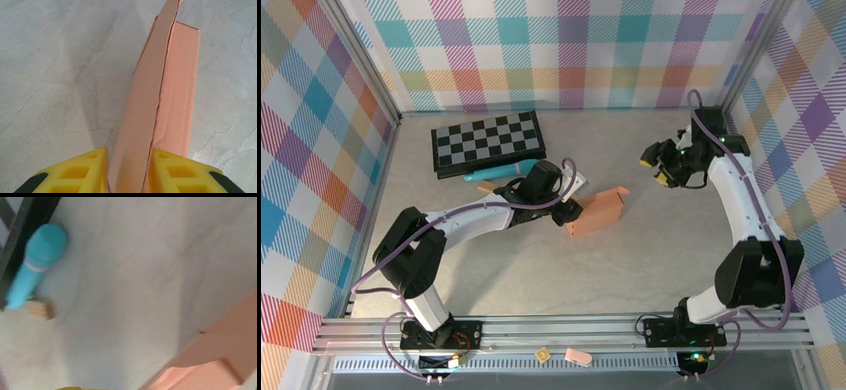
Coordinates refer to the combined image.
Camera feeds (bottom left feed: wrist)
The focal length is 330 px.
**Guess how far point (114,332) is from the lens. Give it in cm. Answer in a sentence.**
Point (114,332) has a depth from the camera of 44.7 centimetres.

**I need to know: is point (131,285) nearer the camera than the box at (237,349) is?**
no

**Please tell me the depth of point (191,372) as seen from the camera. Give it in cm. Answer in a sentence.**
The camera sees point (191,372) at a depth of 21.9 centimetres.

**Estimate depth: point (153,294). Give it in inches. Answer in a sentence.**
The depth of point (153,294) is 14.6 inches.

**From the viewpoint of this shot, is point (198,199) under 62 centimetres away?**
yes

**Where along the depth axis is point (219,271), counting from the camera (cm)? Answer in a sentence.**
The distance from the camera to point (219,271) is 30.0 centimetres.

